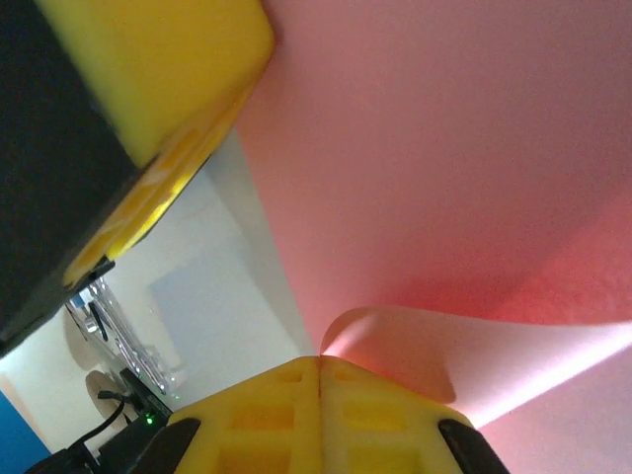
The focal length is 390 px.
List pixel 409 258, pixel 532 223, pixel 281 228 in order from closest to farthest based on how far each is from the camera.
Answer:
pixel 532 223
pixel 409 258
pixel 281 228

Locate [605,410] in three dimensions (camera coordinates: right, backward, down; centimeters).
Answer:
(5.0, -6.6, 3.0)

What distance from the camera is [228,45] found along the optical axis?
2.65 inches

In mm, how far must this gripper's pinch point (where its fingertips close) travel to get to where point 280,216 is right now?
42

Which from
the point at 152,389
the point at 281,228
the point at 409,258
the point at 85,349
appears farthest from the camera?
the point at 85,349

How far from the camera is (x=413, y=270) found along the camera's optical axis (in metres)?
0.081

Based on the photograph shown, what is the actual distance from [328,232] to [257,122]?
0.103ft

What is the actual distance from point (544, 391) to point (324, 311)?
57 millimetres

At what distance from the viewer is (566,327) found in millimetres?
64

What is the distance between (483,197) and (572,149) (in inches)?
0.58

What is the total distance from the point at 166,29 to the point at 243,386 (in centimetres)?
6.3

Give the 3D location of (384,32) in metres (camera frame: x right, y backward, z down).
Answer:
(0.011, -0.062, -0.033)

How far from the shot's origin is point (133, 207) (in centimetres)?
7.0

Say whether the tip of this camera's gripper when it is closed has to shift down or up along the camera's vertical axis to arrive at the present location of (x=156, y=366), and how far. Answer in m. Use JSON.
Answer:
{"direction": "down", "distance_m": 0.079}

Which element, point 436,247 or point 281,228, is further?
point 281,228

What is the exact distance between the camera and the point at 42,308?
0.221ft

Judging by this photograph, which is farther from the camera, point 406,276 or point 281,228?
point 281,228

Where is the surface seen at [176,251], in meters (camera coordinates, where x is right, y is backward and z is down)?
(-0.061, -0.170, 0.006)

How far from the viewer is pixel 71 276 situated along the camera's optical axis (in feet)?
0.223

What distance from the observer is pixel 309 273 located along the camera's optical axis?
0.353ft

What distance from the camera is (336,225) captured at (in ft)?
0.299

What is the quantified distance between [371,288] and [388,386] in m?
0.025

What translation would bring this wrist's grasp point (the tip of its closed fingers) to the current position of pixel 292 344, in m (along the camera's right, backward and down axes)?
(-0.009, -0.041, 0.004)

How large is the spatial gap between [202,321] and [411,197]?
147 mm

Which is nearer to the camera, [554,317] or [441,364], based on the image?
[554,317]

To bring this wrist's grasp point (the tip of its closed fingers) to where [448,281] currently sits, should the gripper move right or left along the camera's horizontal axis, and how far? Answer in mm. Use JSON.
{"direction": "right", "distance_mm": 25}

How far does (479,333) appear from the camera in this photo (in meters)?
0.076
